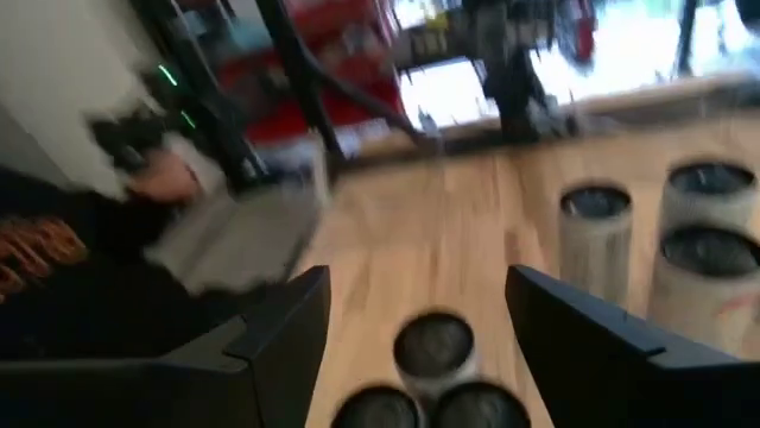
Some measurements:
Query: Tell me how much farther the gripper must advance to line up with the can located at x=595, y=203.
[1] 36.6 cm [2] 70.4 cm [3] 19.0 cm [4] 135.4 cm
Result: [3]
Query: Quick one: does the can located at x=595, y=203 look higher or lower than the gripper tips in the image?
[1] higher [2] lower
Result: [1]
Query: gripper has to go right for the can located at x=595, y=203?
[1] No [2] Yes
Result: [2]
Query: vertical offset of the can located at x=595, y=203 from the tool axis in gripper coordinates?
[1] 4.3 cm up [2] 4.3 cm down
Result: [2]
